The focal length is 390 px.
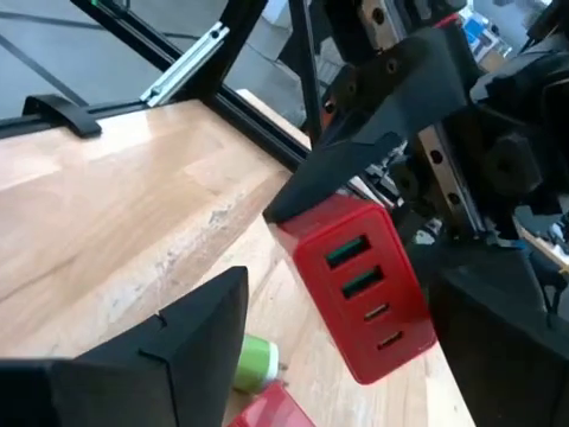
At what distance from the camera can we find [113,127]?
0.393 meters

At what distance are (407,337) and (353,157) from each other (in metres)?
0.058

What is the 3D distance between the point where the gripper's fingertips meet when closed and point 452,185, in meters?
0.082

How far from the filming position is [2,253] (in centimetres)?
23.1

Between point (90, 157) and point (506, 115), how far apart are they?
322 millimetres

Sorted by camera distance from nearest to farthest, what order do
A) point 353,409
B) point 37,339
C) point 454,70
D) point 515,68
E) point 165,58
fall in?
point 454,70
point 515,68
point 37,339
point 353,409
point 165,58

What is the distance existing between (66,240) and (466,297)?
26.0cm

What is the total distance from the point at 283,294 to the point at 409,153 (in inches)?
8.09

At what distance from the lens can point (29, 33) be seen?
214.7cm

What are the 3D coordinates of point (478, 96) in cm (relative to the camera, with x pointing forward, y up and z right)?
(14.6, 4.5, 7.5)

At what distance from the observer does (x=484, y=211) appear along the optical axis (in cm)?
16.0

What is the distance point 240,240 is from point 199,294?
0.949 feet

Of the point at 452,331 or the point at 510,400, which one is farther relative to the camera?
the point at 452,331

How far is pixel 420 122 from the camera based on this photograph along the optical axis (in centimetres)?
13.1

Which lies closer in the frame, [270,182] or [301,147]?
[270,182]

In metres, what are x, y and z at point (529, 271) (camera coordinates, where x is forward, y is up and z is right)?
(0.138, -0.021, 0.091)

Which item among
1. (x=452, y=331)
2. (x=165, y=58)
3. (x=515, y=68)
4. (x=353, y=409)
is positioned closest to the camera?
(x=452, y=331)

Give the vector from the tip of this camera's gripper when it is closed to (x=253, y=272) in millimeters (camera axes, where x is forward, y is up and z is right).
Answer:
(241, -34, -43)

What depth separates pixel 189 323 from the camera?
0.071m

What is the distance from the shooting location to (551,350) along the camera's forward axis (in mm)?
58

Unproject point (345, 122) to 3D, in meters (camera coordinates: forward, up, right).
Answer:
(0.145, 0.034, 0.023)

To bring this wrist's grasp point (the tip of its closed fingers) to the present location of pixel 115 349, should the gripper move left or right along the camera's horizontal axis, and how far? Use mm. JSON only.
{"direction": "left", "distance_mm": 42}

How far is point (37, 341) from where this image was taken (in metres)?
0.206

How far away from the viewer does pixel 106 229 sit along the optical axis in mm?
289

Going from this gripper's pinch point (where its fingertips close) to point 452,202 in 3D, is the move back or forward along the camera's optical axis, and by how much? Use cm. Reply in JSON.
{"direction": "forward", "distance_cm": 5.6}

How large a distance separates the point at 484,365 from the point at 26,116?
0.382 metres

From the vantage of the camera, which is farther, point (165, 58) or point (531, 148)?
point (165, 58)
